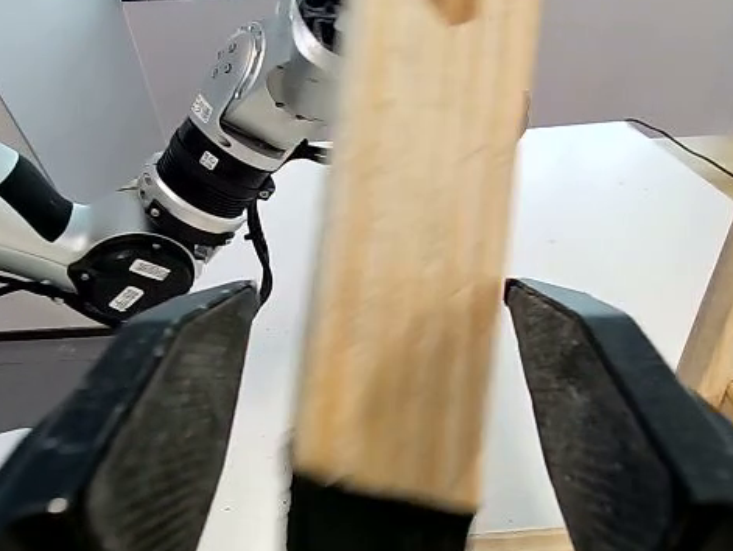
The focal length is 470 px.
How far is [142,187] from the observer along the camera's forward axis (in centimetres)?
30.0

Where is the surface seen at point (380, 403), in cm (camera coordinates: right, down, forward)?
(0.3, 2.3, 8.6)

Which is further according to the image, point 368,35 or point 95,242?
point 95,242

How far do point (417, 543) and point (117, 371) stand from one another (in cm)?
6.2

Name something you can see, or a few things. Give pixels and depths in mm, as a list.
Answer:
- slanting leg [419, 200]: 94 mm

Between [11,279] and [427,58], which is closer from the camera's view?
[427,58]

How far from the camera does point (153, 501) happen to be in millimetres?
61

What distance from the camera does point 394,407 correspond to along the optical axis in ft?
0.286

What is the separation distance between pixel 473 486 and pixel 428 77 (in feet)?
0.266

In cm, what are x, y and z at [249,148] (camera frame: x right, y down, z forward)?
(-6.7, -7.3, 27.5)

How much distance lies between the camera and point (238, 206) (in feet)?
1.006

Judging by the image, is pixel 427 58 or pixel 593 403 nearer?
pixel 593 403

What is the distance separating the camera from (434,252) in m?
0.095

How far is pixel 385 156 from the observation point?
0.301 ft

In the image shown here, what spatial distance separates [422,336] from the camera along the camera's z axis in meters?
0.091

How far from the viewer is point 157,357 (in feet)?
0.209

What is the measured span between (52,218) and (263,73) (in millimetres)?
157
